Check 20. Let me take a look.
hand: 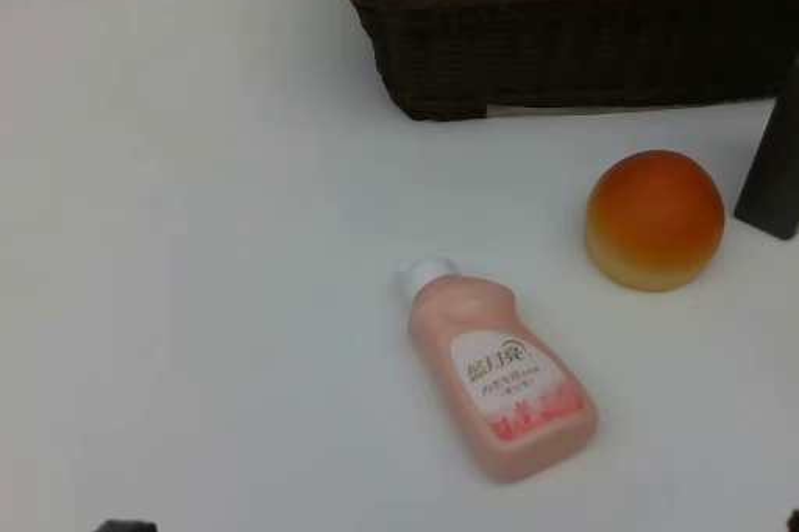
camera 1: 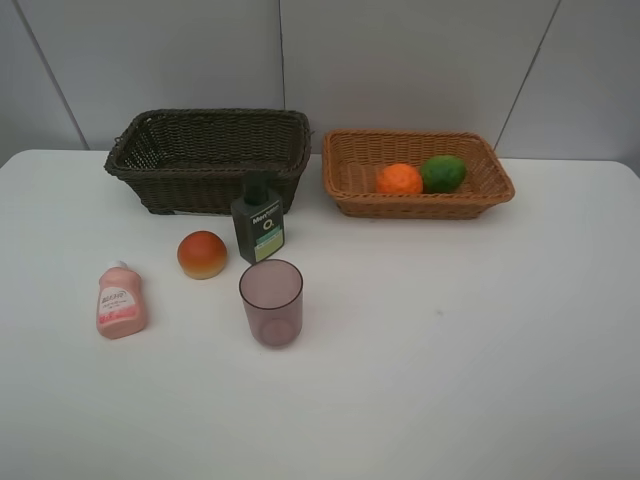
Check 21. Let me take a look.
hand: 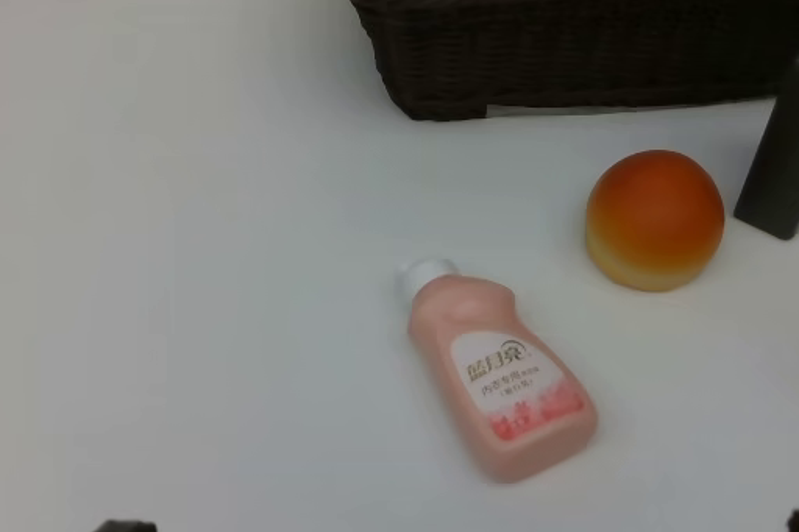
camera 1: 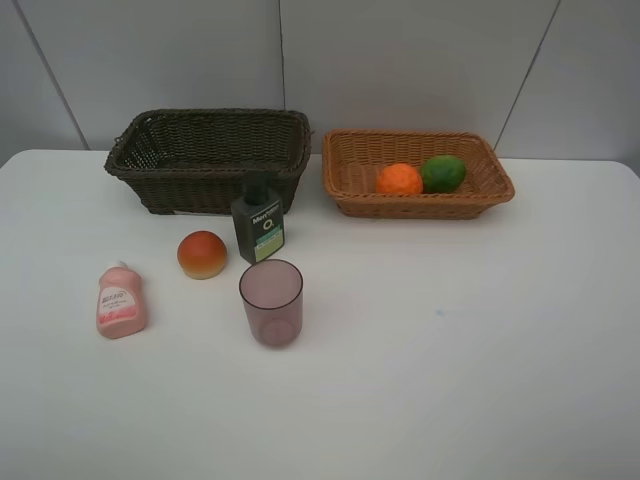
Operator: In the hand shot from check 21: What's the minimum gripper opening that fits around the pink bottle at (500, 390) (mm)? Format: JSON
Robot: {"answer_mm": 50}
